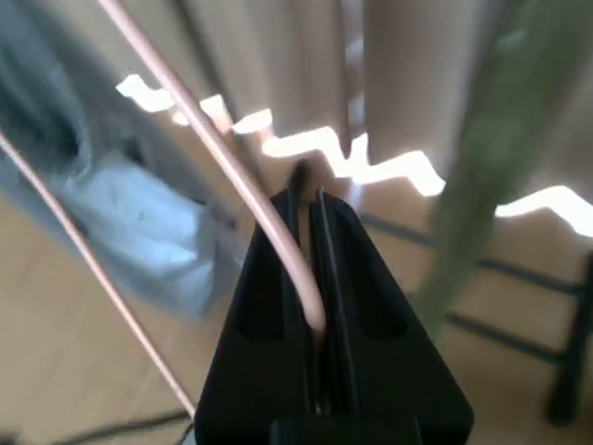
Q1. Estimate the distance that separates the spot at (x=69, y=435) and the spot at (x=126, y=403). Give it in inches. Return JSON.
A1. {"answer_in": 6.9}

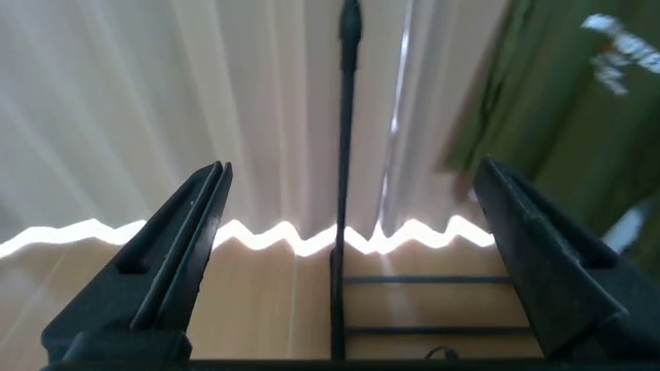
Q2. Estimate the distance that separates the spot at (x=514, y=235) and the spot at (x=454, y=239). Give it in inches. Return JSON.
A2. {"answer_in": 44.0}

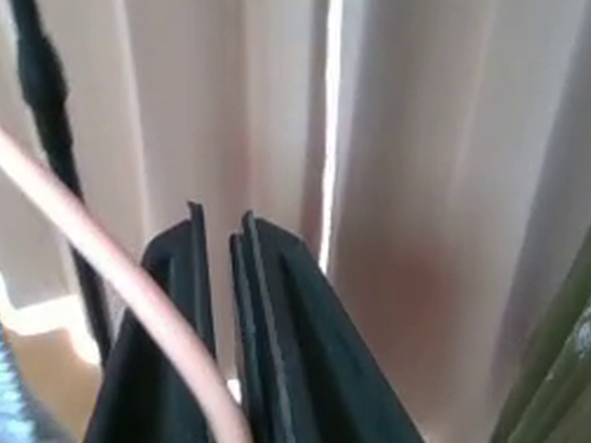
Q3. Estimate the distance that separates the spot at (x=174, y=160) and the spot at (x=242, y=111). Give it in inches. Return JSON.
A3. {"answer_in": 4.8}

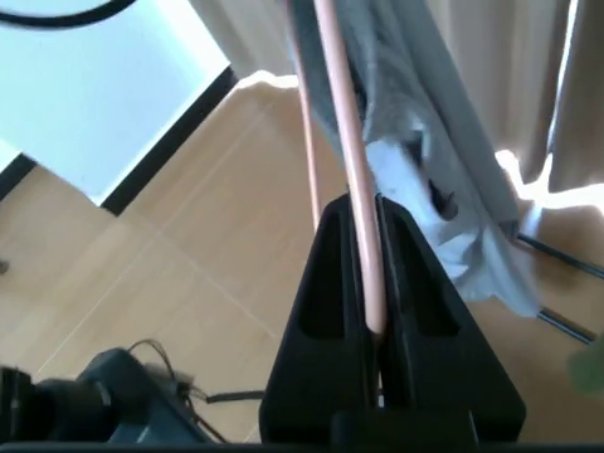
Q4. Estimate the distance that separates the spot at (x=500, y=112) and the spot at (x=539, y=111). Give it in inches. Return JSON.
A4. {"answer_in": 3.4}

